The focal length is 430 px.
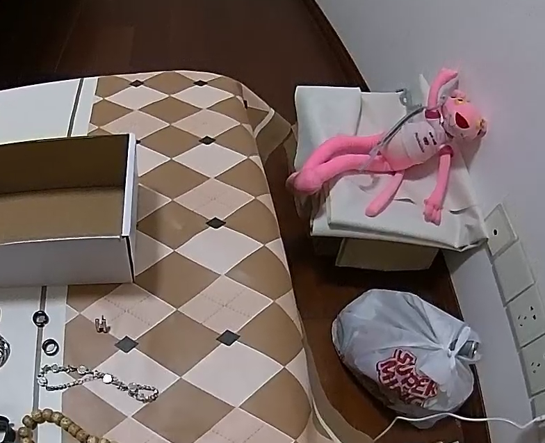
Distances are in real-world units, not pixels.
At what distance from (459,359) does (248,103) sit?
54.7 cm

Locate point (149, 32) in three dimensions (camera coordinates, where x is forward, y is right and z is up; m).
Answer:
(1.480, -0.427, 0.743)

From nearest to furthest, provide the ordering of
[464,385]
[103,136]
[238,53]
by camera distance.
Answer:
[103,136] → [464,385] → [238,53]

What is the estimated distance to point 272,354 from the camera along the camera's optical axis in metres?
0.33

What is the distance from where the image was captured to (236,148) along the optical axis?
48.1cm

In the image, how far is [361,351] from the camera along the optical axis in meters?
0.74

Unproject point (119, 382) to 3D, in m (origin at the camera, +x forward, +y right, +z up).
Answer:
(0.301, -0.118, -0.123)

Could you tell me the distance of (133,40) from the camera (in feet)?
4.68

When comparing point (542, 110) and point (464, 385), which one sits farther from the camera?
point (464, 385)

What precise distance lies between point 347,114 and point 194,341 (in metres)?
0.77

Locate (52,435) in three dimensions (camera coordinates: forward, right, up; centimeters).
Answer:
(26.3, -16.6, -15.7)

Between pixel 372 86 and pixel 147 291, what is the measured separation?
3.750 feet

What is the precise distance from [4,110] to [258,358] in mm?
449

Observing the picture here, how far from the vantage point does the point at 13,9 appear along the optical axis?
154.9cm

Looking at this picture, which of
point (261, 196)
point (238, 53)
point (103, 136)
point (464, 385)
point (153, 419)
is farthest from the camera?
point (238, 53)

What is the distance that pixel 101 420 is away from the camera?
0.917 feet

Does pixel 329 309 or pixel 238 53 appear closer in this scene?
pixel 329 309

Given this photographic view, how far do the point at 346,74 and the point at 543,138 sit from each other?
3.047ft

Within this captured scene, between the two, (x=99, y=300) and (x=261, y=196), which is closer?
(x=99, y=300)

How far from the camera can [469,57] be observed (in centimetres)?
80.8

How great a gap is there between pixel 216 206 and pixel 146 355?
0.17 metres

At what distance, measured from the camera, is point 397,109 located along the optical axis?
0.99 m

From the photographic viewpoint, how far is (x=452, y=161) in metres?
0.84
